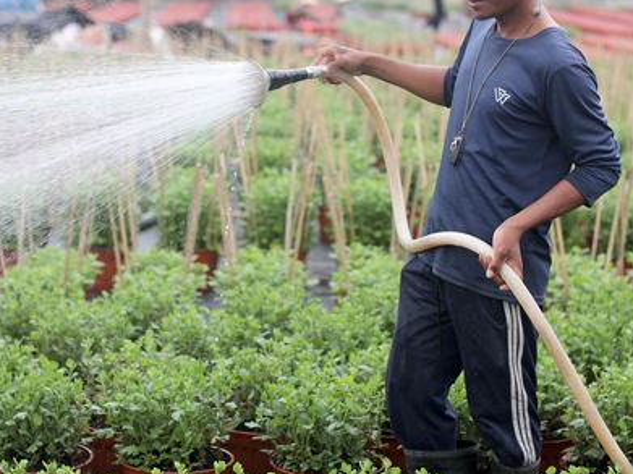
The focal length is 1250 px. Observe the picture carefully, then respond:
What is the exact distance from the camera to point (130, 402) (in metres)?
3.91

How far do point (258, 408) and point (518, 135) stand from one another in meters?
1.26

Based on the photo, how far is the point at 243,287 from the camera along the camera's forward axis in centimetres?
535

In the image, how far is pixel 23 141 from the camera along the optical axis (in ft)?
15.4

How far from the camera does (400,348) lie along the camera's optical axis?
3533mm

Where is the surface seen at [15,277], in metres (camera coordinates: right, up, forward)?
(-1.34, -0.18, 5.53)

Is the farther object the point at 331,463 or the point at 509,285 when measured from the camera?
the point at 331,463

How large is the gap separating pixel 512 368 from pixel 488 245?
1.12 feet

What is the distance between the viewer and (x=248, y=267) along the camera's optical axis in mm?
5732

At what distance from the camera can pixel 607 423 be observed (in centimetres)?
402

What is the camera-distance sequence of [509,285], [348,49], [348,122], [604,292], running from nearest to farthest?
1. [509,285]
2. [348,49]
3. [604,292]
4. [348,122]

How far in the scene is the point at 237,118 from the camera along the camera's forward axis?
152 inches

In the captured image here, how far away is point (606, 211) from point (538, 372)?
11.2 feet

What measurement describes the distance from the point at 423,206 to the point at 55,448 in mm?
3161

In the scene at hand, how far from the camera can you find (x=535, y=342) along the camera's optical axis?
11.4 feet

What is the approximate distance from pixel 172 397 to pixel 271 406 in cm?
31

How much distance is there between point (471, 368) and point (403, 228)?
1.91 ft

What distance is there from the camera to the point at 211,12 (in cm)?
3241

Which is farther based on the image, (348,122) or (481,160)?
(348,122)

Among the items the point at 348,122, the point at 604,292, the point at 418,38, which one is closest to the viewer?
the point at 604,292

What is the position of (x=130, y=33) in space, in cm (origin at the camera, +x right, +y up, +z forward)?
(-207, 227, 1380)

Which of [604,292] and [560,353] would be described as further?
[604,292]

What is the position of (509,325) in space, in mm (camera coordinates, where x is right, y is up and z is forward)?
(515, -238, 3359)
